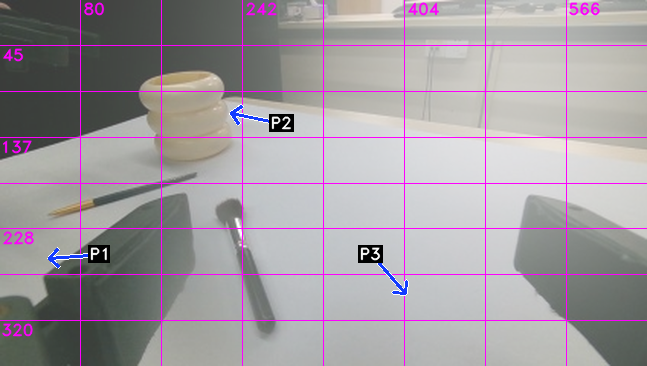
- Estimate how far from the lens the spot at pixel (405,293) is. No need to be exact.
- 22 cm
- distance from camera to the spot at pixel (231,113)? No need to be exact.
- 61 cm
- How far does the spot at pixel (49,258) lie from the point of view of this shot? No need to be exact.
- 28 cm
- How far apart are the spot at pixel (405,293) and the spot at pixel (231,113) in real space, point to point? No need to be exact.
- 49 cm
